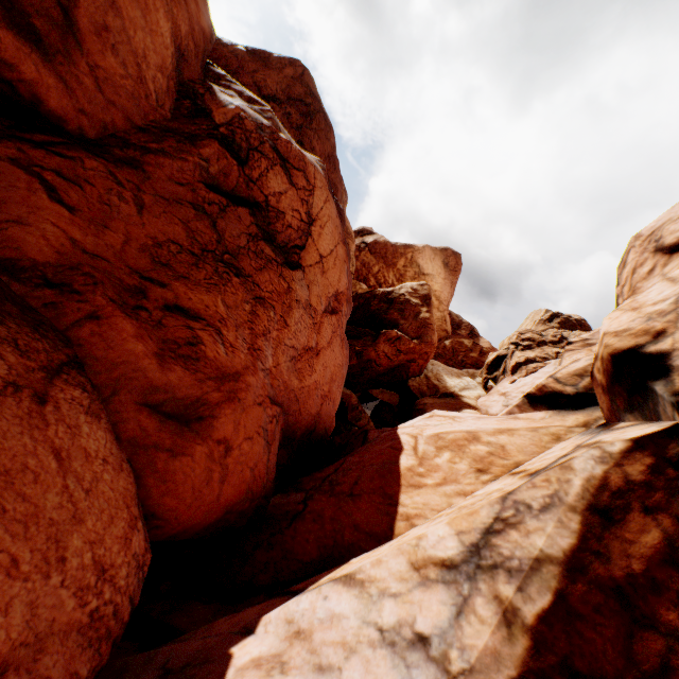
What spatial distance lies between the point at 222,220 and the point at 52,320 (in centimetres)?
666

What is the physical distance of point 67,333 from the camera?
5.90 metres

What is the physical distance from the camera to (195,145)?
11.9 metres

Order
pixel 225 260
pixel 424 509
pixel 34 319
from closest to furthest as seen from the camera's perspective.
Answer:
pixel 34 319 → pixel 424 509 → pixel 225 260

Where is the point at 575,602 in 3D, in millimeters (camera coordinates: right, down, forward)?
(2817, 3133, 4051)

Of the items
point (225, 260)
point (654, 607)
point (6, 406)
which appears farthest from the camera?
point (225, 260)

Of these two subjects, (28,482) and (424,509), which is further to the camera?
(424,509)

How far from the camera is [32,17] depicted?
7.78 meters

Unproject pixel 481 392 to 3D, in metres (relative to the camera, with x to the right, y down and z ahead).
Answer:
(14.68, 5.44, 35.19)

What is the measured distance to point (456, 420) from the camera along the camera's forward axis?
1227 centimetres

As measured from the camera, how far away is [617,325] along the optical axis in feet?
23.7

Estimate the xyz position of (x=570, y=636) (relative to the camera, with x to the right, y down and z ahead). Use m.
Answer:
(2.63, 3.38, 3.87)

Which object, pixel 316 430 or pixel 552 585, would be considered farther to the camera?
pixel 316 430

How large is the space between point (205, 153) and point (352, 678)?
14240 millimetres

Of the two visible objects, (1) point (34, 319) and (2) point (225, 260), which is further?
(2) point (225, 260)

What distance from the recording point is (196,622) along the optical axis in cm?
738

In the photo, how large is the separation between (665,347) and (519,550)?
4371 mm

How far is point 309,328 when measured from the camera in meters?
13.3

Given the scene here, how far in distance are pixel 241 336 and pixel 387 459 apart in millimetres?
5679

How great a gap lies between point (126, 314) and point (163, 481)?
10.4ft

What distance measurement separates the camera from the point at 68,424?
5.06 meters

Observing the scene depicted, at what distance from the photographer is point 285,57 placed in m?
33.6

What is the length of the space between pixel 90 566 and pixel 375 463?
24.1 feet
